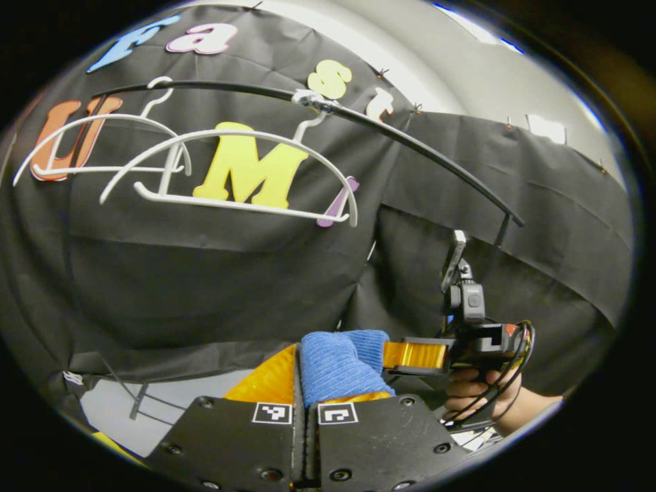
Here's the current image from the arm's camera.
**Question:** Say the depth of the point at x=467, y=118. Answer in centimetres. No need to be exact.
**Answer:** Approx. 65 cm.

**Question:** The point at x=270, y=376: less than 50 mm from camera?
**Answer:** Nope.

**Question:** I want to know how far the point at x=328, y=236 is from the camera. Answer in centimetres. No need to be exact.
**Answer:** Approx. 86 cm.

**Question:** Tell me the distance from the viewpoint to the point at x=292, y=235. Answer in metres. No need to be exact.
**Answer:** Approx. 0.76 m.

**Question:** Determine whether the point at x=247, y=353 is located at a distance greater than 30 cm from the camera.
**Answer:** Yep.

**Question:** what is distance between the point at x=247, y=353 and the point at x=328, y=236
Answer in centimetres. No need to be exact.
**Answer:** Approx. 69 cm.

